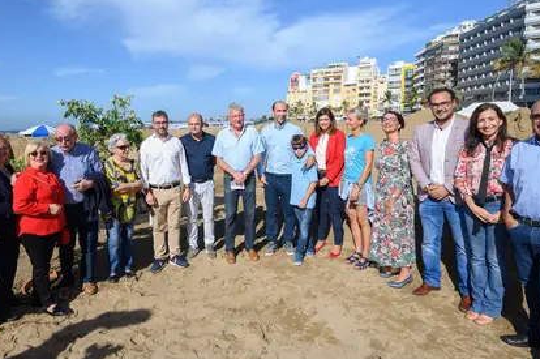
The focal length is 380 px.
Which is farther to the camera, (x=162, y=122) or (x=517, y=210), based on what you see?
(x=162, y=122)

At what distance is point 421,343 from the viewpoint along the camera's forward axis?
359 cm

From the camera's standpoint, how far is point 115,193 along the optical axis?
4.37 meters

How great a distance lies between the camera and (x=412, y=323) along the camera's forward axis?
3.92 metres

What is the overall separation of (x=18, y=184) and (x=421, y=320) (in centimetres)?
401

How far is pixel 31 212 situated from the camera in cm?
337

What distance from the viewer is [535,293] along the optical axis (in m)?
3.44

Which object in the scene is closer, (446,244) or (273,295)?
(273,295)

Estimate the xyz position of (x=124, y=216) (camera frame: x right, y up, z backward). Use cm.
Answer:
(-175, -43, -441)

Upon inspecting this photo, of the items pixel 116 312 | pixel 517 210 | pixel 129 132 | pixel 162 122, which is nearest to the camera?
pixel 517 210

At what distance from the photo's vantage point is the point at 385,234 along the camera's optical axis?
4.68 m

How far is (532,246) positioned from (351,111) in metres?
2.33

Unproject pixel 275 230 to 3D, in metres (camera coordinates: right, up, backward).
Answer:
(0.04, -0.71, -5.56)

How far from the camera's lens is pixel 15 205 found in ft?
10.8

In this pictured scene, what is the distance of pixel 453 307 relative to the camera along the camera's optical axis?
167 inches

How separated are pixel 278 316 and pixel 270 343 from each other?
479 mm

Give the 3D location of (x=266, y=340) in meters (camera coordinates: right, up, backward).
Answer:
(-0.06, -1.42, -3.55)

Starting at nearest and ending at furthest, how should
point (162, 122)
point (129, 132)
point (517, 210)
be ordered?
point (517, 210) → point (162, 122) → point (129, 132)

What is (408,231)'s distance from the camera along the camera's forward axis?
4.60 m

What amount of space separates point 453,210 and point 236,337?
2.43 m

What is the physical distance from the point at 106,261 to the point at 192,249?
121 cm

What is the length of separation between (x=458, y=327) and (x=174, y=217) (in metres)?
3.19
